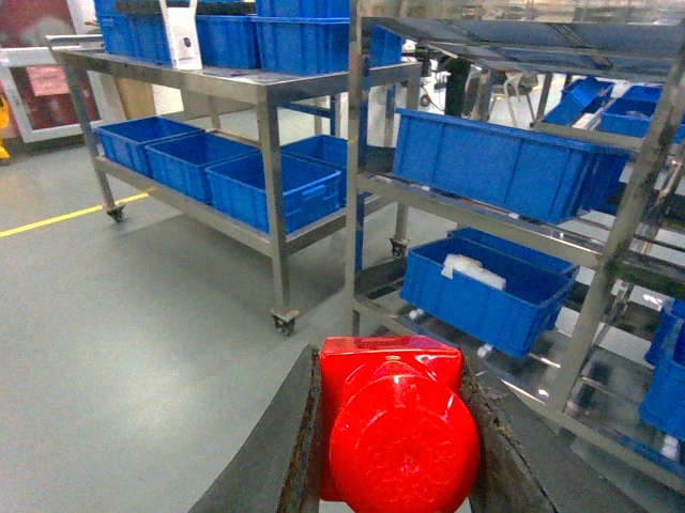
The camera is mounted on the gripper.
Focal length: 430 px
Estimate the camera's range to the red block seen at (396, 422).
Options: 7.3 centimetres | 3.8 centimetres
7.3 centimetres
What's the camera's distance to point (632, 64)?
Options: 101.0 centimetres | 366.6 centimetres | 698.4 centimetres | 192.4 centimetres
101.0 centimetres
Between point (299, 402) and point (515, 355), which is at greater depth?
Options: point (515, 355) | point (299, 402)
point (515, 355)
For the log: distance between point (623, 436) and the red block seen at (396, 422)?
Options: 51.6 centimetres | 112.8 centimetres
112.8 centimetres
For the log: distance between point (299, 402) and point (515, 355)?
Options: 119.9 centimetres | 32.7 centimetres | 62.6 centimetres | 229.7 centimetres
119.9 centimetres
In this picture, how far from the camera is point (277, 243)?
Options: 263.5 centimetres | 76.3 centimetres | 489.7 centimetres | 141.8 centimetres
141.8 centimetres
